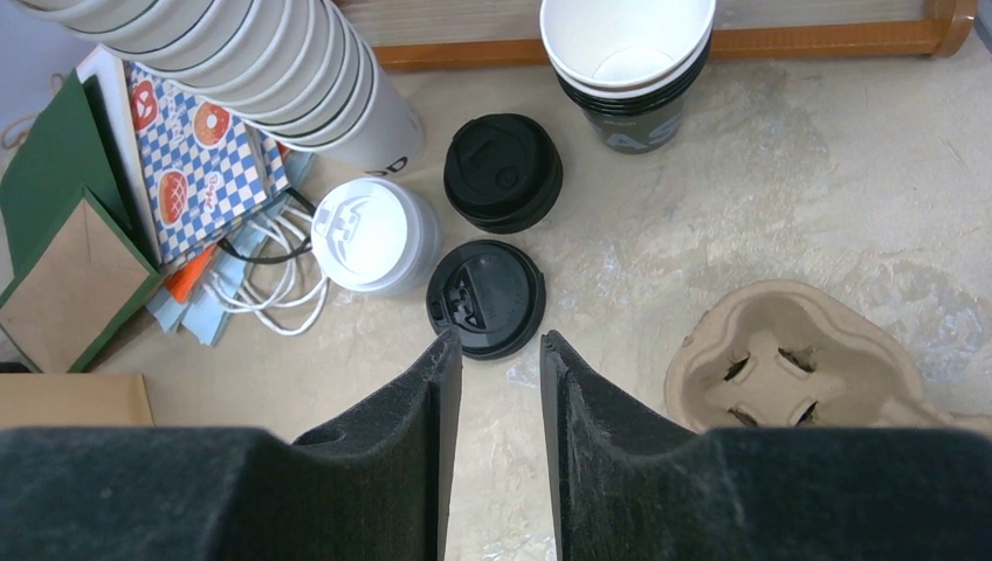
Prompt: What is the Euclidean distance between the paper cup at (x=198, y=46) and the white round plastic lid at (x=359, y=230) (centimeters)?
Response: That's roughly 16.3 cm.

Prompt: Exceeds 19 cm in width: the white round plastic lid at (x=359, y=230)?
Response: no

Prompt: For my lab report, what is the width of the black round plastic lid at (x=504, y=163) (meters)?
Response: roughly 0.084 m

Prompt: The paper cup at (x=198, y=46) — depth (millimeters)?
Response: Looks like 245 mm.

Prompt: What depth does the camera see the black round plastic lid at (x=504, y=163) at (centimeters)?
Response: The black round plastic lid at (x=504, y=163) sits about 36.5 cm away.

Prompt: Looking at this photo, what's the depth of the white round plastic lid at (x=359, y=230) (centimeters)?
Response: Estimated at 38.4 cm.

